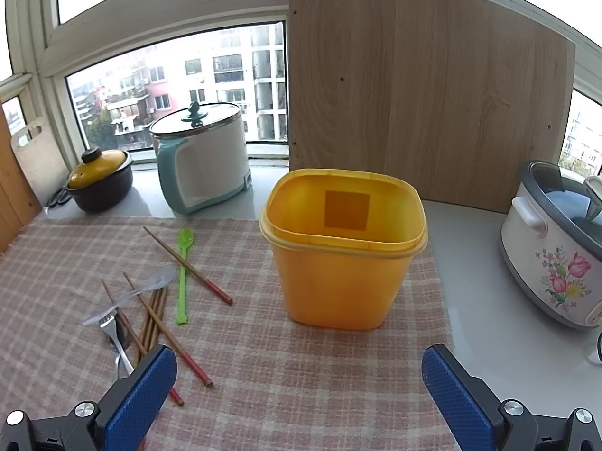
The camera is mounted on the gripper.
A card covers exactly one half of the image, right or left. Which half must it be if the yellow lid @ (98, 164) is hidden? Left
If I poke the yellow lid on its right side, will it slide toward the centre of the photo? No
